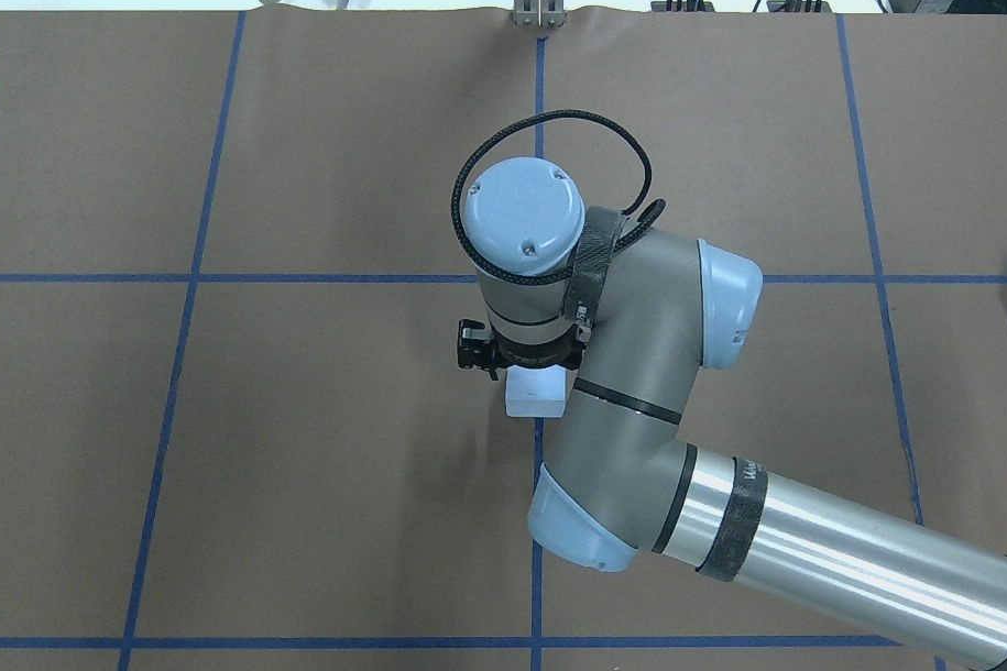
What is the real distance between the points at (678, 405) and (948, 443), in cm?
48.9
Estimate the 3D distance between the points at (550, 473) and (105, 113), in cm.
84.3
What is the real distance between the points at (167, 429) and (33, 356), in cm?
18.5
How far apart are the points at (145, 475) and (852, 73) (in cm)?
98.5
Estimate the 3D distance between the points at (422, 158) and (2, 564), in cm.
62.7
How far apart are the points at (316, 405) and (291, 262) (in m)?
0.181
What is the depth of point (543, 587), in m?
0.777
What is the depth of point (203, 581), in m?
0.773
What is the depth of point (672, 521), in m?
0.477
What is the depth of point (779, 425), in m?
0.843
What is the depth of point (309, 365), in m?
0.858
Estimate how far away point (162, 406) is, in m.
0.837
